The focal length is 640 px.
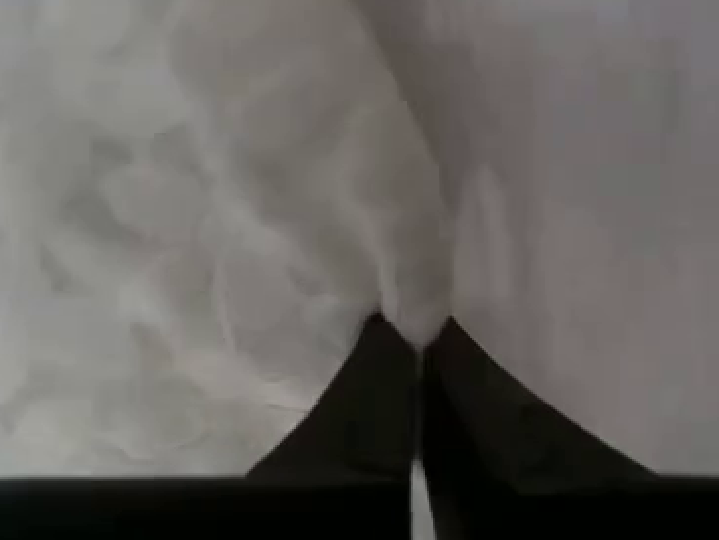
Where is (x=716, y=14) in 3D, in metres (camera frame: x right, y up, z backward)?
(0.040, 0.029, -0.070)

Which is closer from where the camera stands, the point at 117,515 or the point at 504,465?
the point at 117,515

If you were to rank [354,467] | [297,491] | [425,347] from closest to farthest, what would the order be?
1. [297,491]
2. [354,467]
3. [425,347]

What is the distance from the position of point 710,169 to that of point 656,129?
1.0cm

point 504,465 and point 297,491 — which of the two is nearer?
point 297,491

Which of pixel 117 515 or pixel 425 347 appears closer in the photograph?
pixel 117 515

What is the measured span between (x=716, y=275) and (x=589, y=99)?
0.117 feet

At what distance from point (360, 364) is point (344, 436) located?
0.060 feet

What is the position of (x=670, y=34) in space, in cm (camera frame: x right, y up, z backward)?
(3.5, 2.7, -7.1)

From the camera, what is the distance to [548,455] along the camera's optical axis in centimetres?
6.3

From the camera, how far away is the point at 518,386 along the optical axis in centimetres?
7.8

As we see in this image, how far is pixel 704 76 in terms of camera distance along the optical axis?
0.074 meters

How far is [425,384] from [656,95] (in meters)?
0.045

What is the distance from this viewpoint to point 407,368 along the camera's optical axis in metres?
0.084

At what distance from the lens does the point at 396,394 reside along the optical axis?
0.250 ft

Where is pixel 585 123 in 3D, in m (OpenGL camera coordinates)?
(0.027, 0.017, -0.075)

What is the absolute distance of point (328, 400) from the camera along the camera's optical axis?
0.240ft

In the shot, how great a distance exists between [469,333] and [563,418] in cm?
2.6

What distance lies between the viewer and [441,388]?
0.080 meters

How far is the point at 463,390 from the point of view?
78mm

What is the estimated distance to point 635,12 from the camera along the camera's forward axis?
0.069 m

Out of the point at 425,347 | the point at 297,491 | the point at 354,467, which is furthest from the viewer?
the point at 425,347
